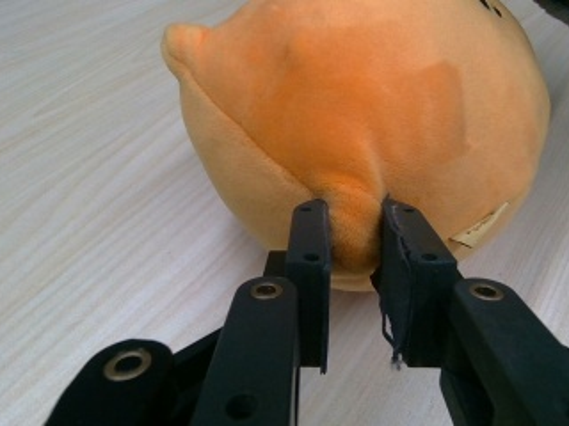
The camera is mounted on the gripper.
Please tell me the depth of the spot at <248, 20> as seen from the camera. Report lengths in mm. Roughly is fine.
Roughly 115 mm.
Could you tell me how far apart the spot at <256, 22> and the spot at <102, 20> really are? Report lengths in mm. Roughly is fine.
Roughly 259 mm.
Would the spot at <102, 20> be more than 470 mm from the camera in this shot?
No.
What depth does the camera see the spot at <256, 22> at? Report lengths in mm. Roughly is fine.
Roughly 112 mm.
How far from the camera would you say the spot at <237, 141> is? Report lengths in mm. Roughly is fine.
Roughly 118 mm.
Tell me if the spot at <512, 320> is farther away than the spot at <544, 320>.
No.
Tell me how far it is between the spot at <544, 320> and the spot at <326, 291>. Report lengths in mm. Roughly is fine.
Roughly 137 mm.
